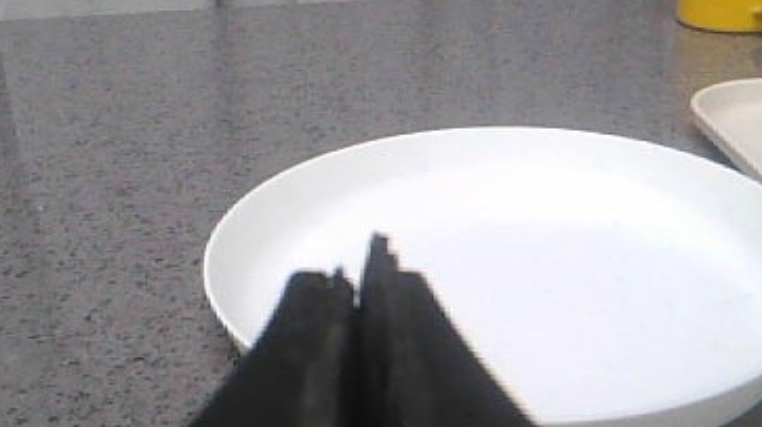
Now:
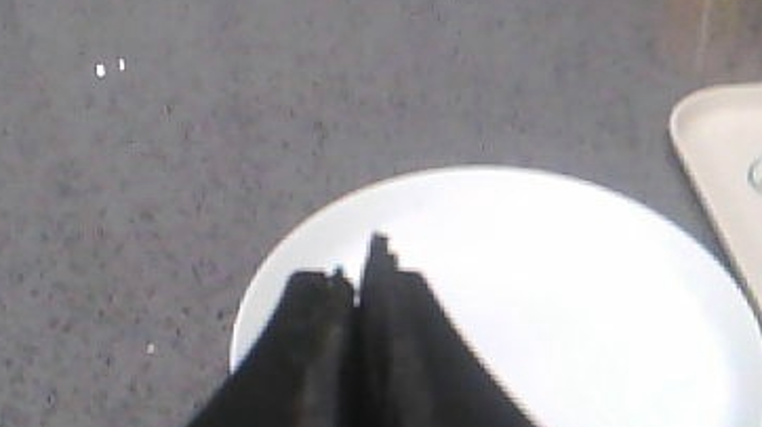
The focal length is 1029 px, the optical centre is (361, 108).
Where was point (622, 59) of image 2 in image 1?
[635, 80]
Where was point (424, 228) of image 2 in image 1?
[424, 193]
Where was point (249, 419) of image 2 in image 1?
on the gripper
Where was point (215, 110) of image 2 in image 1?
[205, 123]
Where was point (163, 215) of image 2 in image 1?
[140, 194]
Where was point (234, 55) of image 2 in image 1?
[228, 88]
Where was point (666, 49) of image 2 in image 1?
[681, 72]
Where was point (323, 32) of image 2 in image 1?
[322, 72]
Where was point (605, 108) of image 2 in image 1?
[620, 112]
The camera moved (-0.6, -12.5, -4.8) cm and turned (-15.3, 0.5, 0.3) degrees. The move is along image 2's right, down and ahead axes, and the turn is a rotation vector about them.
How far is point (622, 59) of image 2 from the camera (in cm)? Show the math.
In image 1: (635, 80)
Lens distortion: small
Without the rotation = (635, 80) rotated by (15.3, -0.5, -0.3) degrees = (636, -205)
Shift in y = -205 - 59 = -264 px
Pixels from centre = -205 - 108 = -313 px
Depth = (focal length * move down - pixels from centre * move ahead) / shift = (1029 * (-12.5) - (-313) * (-4.8)) / (-264) = (-12862.5 - 1502.4) / (-264) = -14364.9 / (-264) = 54.4 cm
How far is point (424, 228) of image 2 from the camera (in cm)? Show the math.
In image 1: (424, 193)
Lens distortion: small
Without the rotation = (424, 193) rotated by (15.3, -0.5, -0.3) degrees = (415, -84)
Shift in y = -84 - 228 = -312 px
Pixels from centre = -84 - 108 = -192 px
Depth = (focal length * move down - pixels from centre * move ahead) / shift = (1029 * (-12.5) - (-192) * (-4.8)) / (-312) = (-12862.5 - 921.6) / (-312) = -13784.1 / (-312) = 44.2 cm
